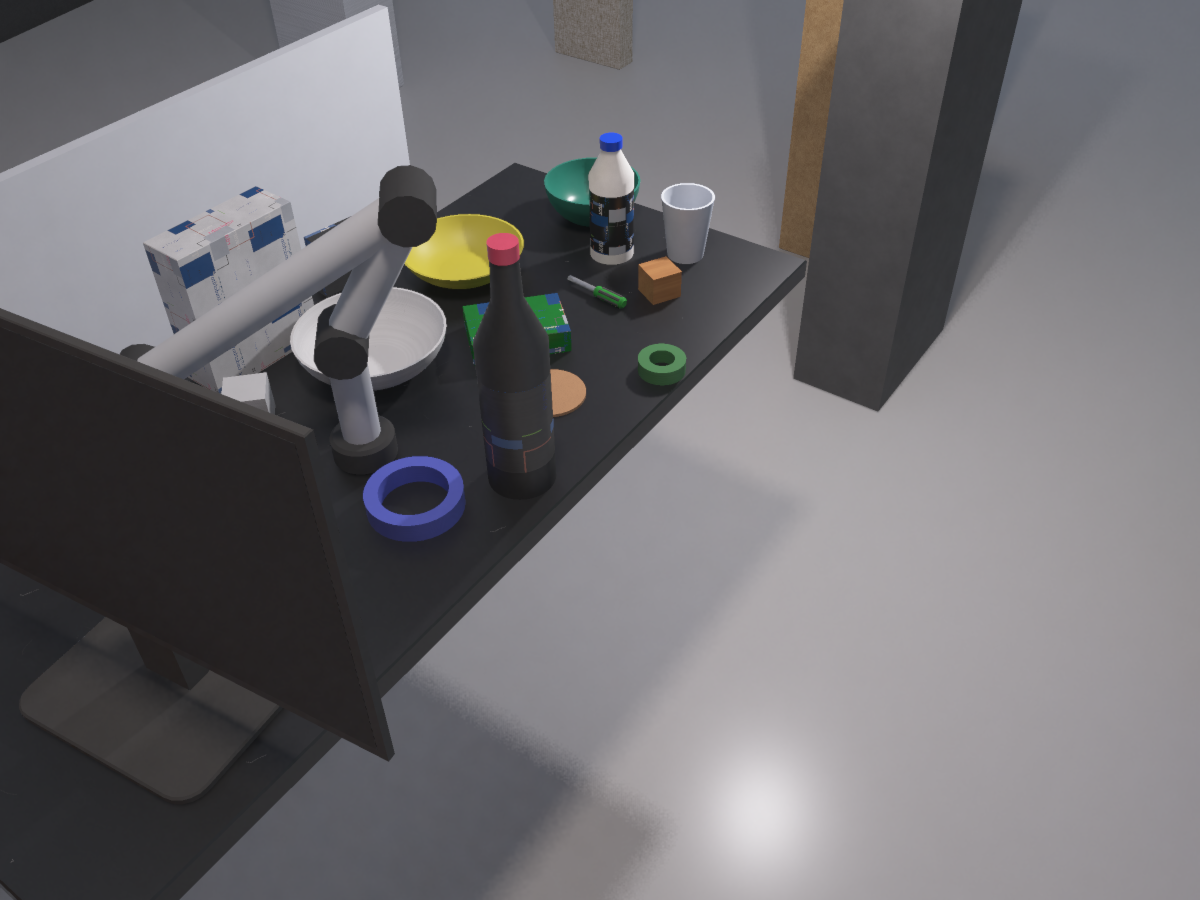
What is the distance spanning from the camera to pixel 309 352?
4.444 ft

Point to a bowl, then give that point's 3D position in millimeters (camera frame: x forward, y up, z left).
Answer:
[458,251], at (1561, 283, 202)

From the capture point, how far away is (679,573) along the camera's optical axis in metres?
2.14

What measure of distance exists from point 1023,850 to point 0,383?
1580 millimetres

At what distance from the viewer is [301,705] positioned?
867mm

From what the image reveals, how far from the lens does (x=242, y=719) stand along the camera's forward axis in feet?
3.21

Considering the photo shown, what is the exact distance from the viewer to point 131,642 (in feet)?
3.42

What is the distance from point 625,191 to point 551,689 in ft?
3.00

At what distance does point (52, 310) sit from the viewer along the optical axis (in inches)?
57.74

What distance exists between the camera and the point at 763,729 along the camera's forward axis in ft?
6.16

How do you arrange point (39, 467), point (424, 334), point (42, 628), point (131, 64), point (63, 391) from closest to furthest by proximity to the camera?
point (63, 391) → point (39, 467) → point (42, 628) → point (424, 334) → point (131, 64)

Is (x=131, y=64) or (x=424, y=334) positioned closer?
(x=424, y=334)

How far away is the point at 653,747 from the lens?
1.85 meters

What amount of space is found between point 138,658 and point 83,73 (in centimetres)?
360.1

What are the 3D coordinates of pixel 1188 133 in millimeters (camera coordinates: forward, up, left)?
(3484, 1007, -1873)

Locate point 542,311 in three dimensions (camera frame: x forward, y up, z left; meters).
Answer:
(1.400, 0.177, 0.074)

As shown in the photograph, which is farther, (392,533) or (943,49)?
(943,49)

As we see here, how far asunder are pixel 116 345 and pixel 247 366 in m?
0.35
